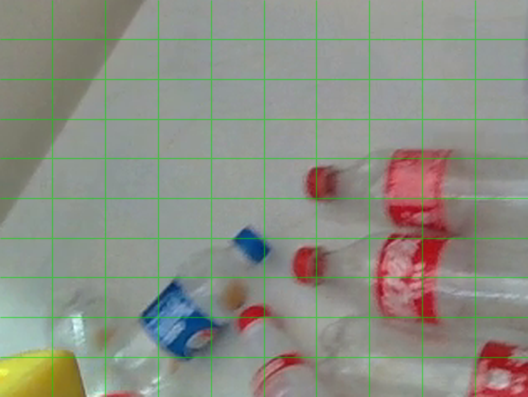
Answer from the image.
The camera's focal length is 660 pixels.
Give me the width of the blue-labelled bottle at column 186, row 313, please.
I'd say 2 in.
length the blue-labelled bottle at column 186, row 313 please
I make the blue-labelled bottle at column 186, row 313 about 6 in.
